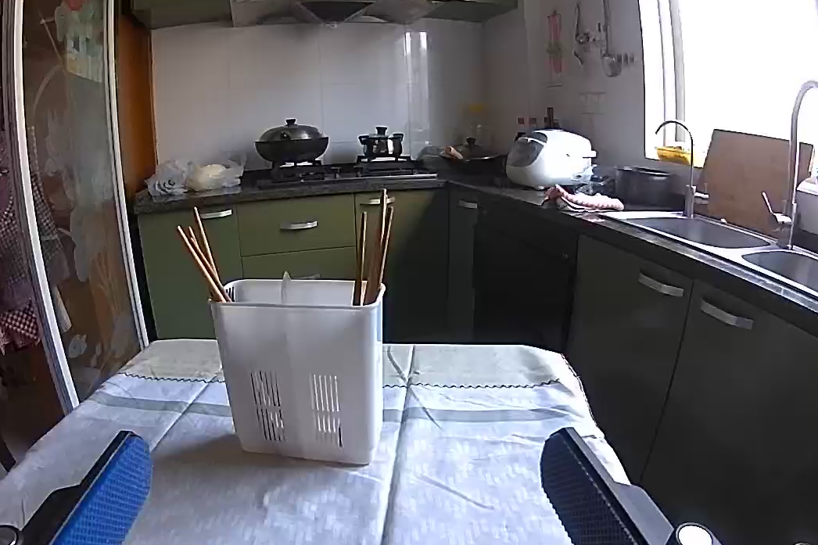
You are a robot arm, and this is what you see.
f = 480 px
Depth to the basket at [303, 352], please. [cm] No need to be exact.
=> It's about 39 centimetres away.
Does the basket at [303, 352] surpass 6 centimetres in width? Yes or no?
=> Yes
